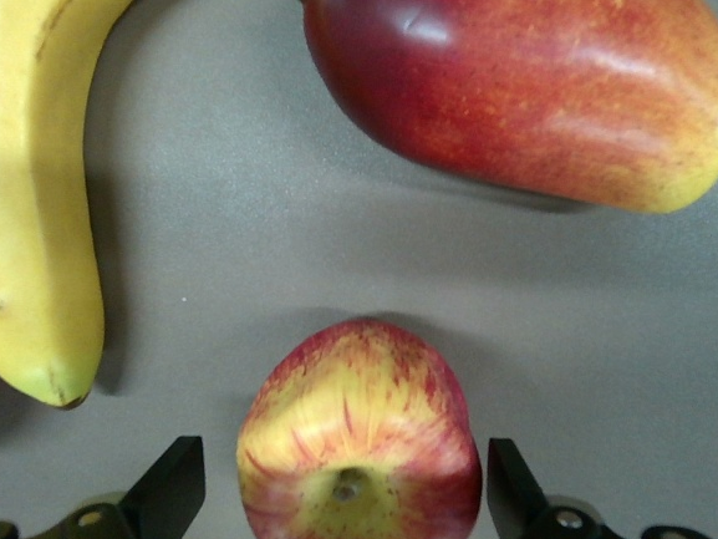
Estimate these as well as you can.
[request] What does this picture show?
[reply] A banana, a red and yellow apple and a longer red and yellow fruit that looks like a mango lie on a grey surface, with two black gripper fingers at the bottom edge.
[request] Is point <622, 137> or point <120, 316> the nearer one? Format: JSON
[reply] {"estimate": "point <622, 137>"}
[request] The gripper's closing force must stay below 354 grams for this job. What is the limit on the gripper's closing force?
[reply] The closing force must stay below 354 grams.
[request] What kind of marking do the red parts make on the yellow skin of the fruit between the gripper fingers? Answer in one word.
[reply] Streaks
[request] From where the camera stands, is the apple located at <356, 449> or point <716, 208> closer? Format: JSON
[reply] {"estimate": "apple located at <356, 449>"}
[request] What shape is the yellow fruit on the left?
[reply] It is long and slightly curved.
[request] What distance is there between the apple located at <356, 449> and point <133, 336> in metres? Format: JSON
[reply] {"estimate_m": 0.116}
